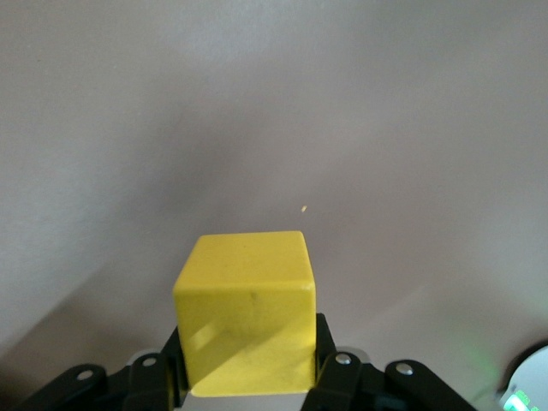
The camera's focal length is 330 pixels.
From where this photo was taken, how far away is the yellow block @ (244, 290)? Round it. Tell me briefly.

Roughly 11 cm.

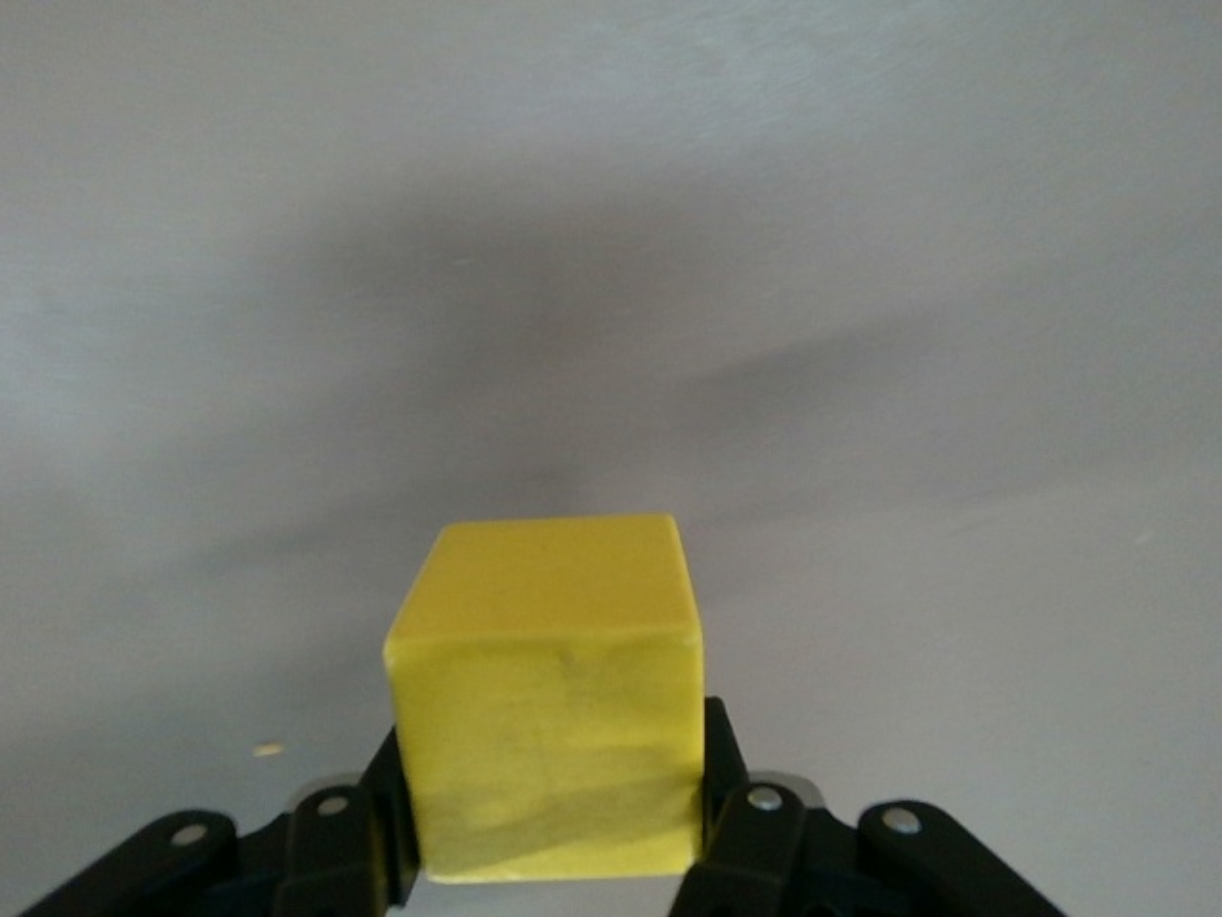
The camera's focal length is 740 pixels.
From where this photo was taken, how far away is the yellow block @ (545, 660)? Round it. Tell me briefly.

Roughly 11 cm.

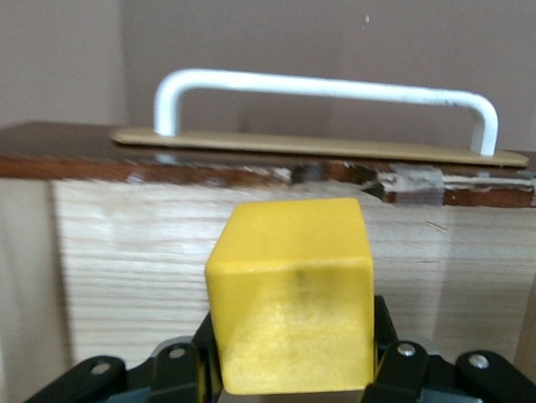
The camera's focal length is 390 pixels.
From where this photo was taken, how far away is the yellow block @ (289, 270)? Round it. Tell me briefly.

Roughly 12 cm.

